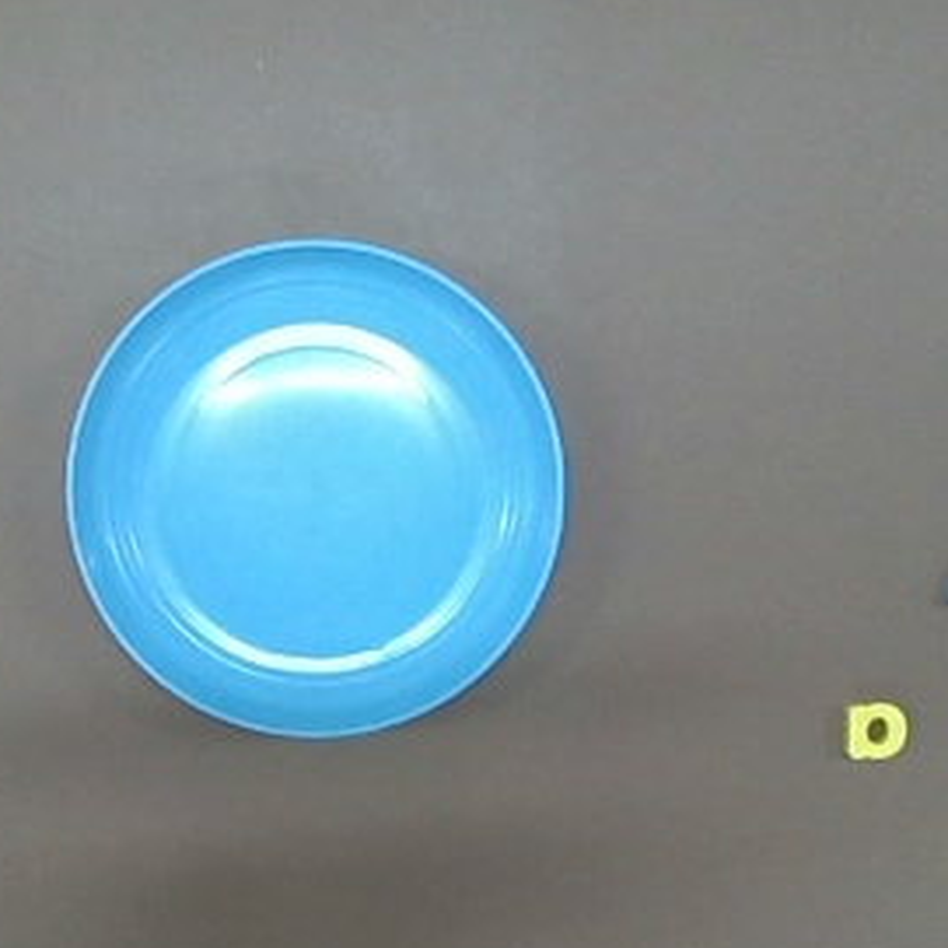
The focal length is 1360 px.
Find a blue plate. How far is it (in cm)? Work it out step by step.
Pixel: (313, 463)
Edges: (68, 489), (561, 489)
Span in pixels = 561 - 68 = 493 px
True span ≈ 19.6 cm
Depth = focal length · true span / span in pixels = 1360 · 19.6 / 493 = 54.1 cm
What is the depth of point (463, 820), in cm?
58.2
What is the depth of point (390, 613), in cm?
56.2
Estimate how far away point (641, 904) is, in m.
0.588
